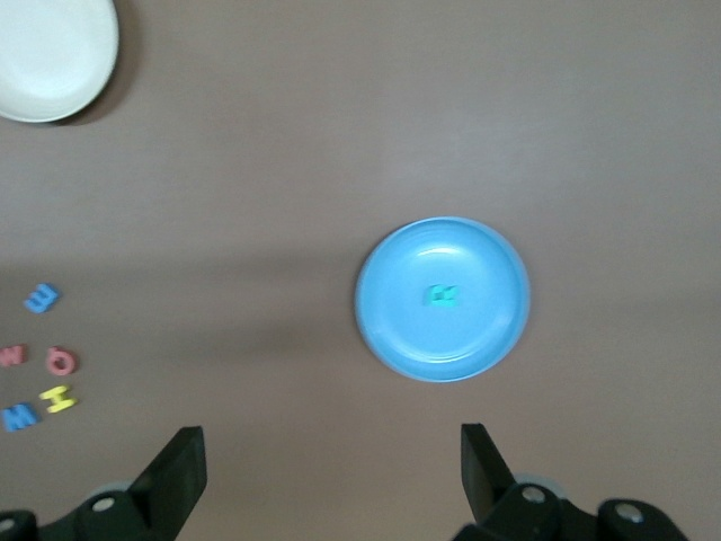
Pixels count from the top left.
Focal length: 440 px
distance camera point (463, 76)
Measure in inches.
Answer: Roughly 19.4 in.
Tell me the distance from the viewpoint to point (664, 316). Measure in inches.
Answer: Roughly 20.8 in.
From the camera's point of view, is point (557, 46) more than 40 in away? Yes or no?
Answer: No.
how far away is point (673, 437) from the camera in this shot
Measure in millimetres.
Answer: Roughly 552 mm.
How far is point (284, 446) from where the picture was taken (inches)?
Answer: Roughly 22.5 in.
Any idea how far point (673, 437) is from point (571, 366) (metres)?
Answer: Roughly 0.165 m.
